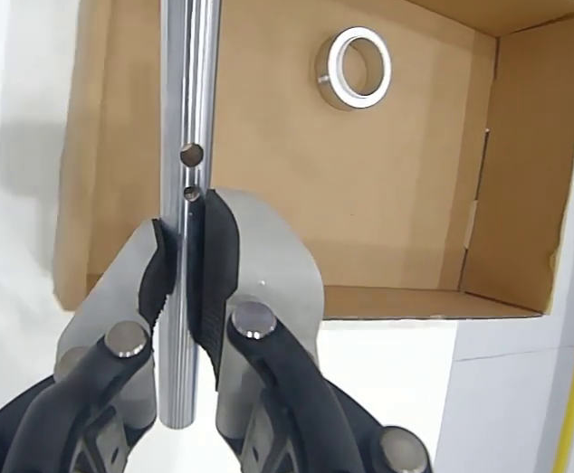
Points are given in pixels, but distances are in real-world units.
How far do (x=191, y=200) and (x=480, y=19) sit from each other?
33.2cm

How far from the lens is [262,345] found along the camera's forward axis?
3.36 inches

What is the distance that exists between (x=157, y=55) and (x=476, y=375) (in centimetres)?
155.9

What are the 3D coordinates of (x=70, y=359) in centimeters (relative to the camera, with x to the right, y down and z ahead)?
(-4.2, 2.5, 7.8)

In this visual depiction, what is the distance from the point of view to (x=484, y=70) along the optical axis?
383mm

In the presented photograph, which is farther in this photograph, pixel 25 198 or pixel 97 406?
pixel 25 198

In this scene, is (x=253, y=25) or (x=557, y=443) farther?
(x=557, y=443)

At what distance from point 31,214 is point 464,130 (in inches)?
13.21

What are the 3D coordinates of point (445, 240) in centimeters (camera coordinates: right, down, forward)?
(12.3, 0.6, 38.2)

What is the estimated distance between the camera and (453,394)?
4.873 feet

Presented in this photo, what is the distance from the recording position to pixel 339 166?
1.048 ft

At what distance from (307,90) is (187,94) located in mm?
203

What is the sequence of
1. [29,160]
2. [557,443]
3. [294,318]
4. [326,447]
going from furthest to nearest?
1. [557,443]
2. [29,160]
3. [294,318]
4. [326,447]

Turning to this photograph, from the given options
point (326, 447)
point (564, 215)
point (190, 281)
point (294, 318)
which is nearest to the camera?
point (326, 447)

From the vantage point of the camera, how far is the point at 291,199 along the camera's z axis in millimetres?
300

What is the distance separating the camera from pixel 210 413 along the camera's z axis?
0.283 metres

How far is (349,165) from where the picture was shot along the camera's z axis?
0.324m

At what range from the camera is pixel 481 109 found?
0.386 meters

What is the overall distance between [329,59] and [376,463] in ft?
0.840

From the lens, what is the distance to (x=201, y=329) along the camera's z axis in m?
0.134

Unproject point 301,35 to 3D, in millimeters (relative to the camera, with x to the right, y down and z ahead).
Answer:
(8, -131, 289)

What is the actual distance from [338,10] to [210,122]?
0.760 feet

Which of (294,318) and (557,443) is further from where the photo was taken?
(557,443)
